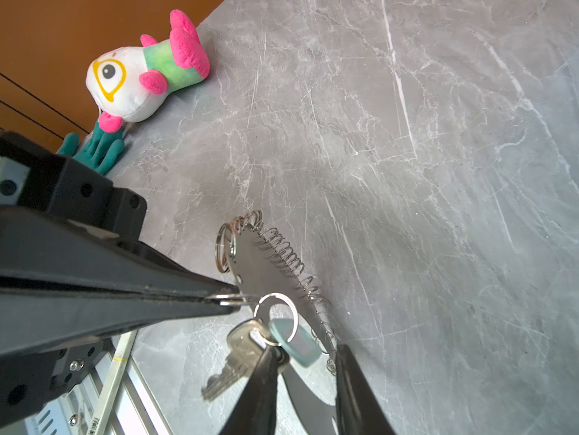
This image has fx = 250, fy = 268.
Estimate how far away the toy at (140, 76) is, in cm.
36.6
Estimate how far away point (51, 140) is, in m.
0.48
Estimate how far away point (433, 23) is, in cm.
35.8
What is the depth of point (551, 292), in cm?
21.9
